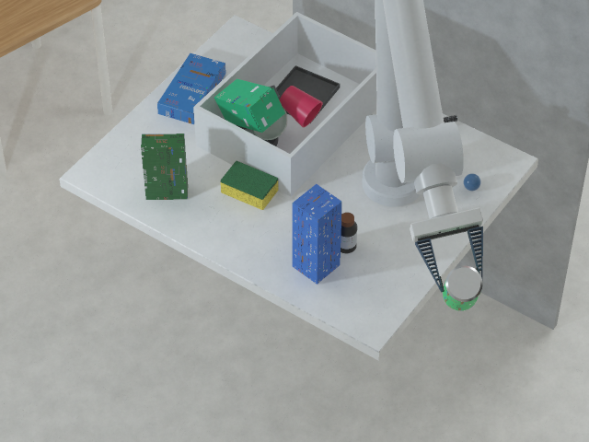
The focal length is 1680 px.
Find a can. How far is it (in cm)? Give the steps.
Location: (462, 287)
Edges: (445, 280), (478, 295)
Apparent size = √((478 - 445)² + (295 - 280)²) = 36 px
Real size ≈ 6.4 cm
Distance from the camera = focal length · real size / apparent size = 1680 · 6.4 / 36 = 298.7 cm
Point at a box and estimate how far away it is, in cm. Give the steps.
Location: (317, 233)
Edges: (293, 234), (340, 234)
Apparent size = 340 - 293 = 47 px
Real size ≈ 9.7 cm
Distance from the camera = focal length · real size / apparent size = 1680 · 9.7 / 47 = 346.7 cm
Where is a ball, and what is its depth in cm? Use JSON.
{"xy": [472, 181], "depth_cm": 360.1}
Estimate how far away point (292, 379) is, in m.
4.39
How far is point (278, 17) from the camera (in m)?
5.32
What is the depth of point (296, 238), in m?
3.41
